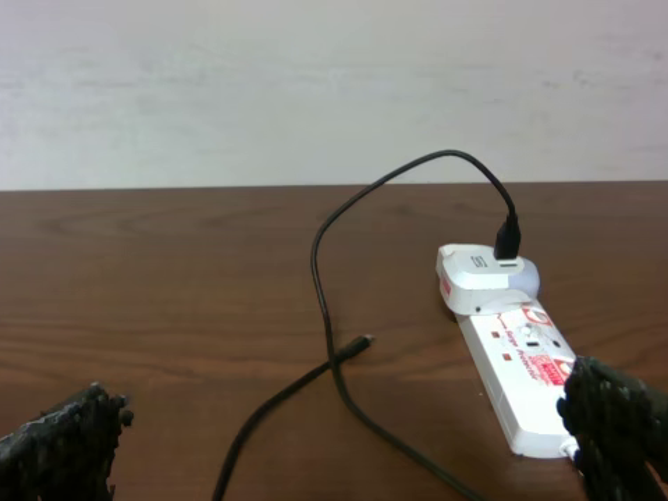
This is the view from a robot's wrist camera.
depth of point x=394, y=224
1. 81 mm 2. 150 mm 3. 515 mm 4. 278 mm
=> 3
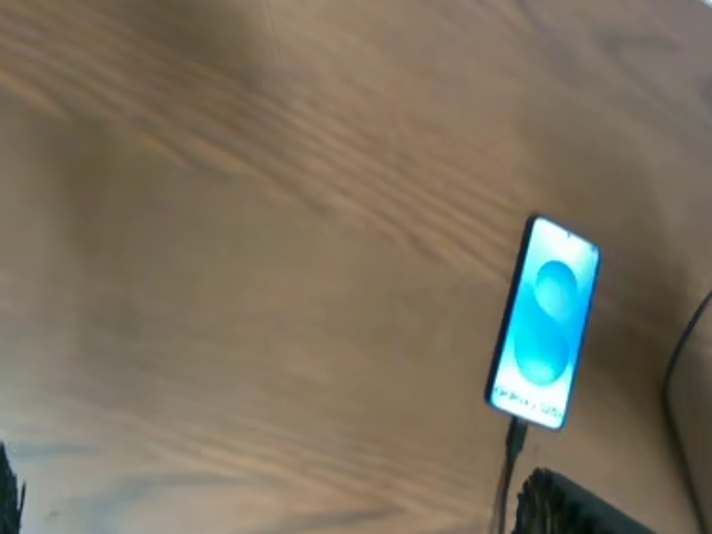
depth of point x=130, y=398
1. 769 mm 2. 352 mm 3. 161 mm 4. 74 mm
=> 2
